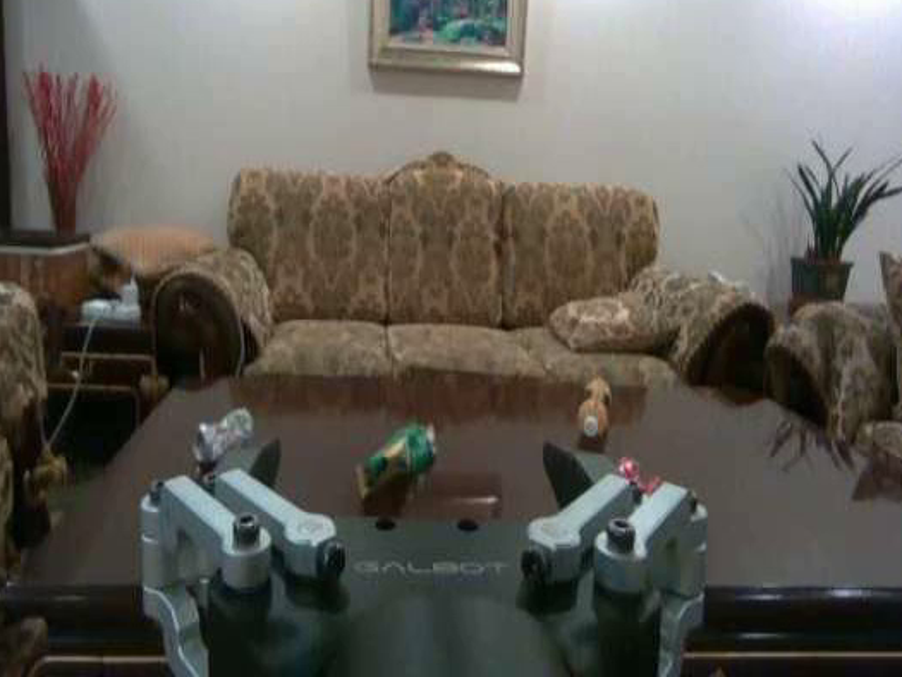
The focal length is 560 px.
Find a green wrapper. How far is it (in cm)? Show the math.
Position in the image: (406, 454)
Opposite edges: (358, 477), (433, 439)
Apparent size = √((433 - 358)² + (477 - 439)²) = 84 px
True size ≈ 16.5 cm
Distance = focal length × true size / apparent size = 560 × 16.5 / 84 = 110.0 cm
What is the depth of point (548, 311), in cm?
257.5
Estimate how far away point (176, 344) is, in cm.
201.4
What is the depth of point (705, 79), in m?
2.93
